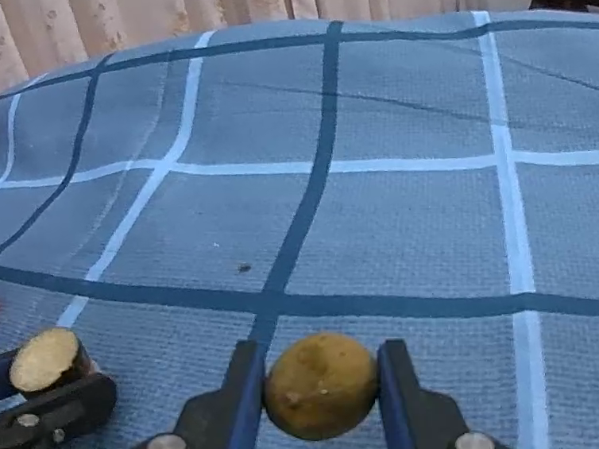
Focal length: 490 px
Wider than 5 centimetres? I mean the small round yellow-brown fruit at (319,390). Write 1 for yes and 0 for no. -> 0
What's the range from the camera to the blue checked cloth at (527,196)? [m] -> 0.223 metres.
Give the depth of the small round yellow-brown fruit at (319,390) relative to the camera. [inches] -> 4.2 inches.
